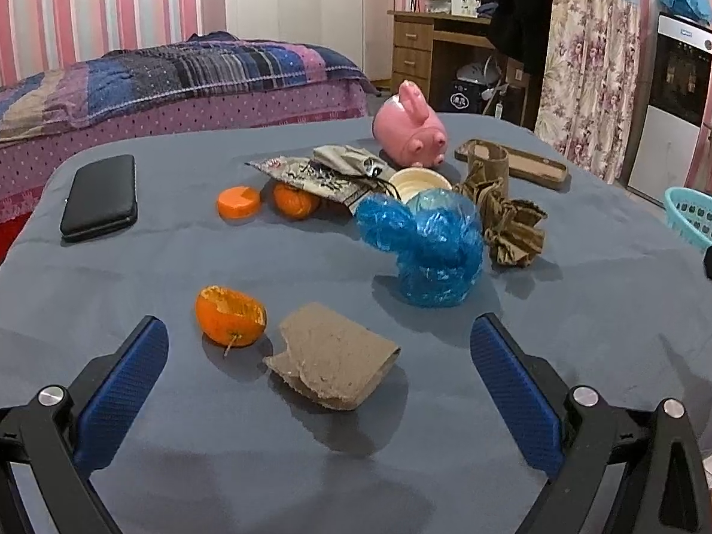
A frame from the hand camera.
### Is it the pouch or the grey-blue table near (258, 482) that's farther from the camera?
The pouch.

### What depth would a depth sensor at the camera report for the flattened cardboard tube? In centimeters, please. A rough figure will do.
16 centimetres.

